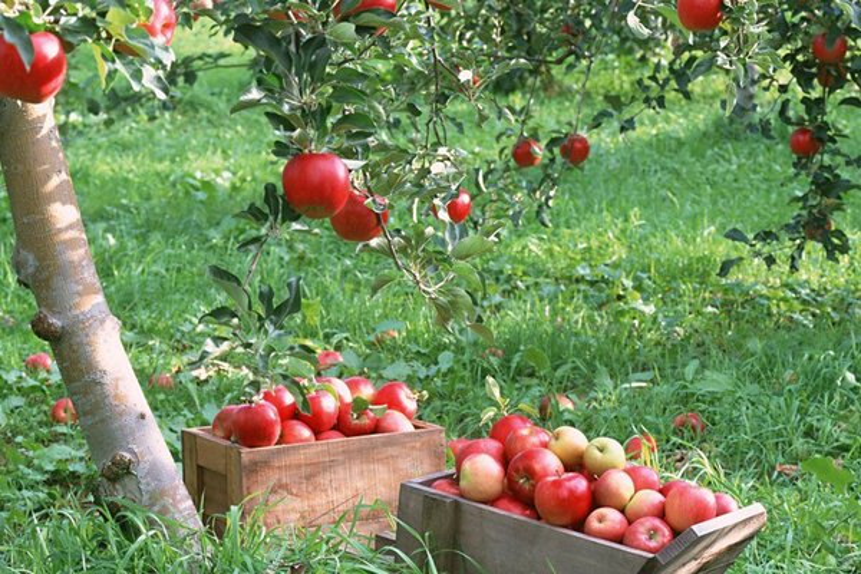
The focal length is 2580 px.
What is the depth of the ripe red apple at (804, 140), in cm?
845.5
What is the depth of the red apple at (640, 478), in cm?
456.5
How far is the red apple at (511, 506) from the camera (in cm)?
463.5
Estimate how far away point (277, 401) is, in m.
5.47
